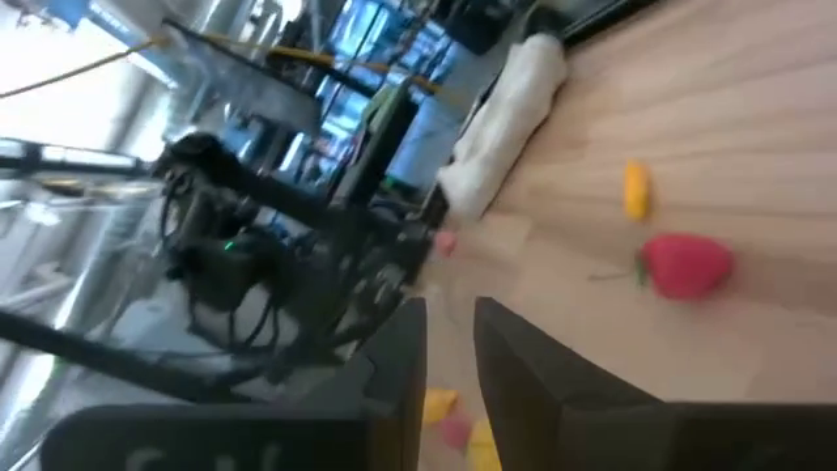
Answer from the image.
1. Distance from the end of the fingers to the yellow pepper at pixel [637, 194], please. Measure in cm. Number only.
25.9
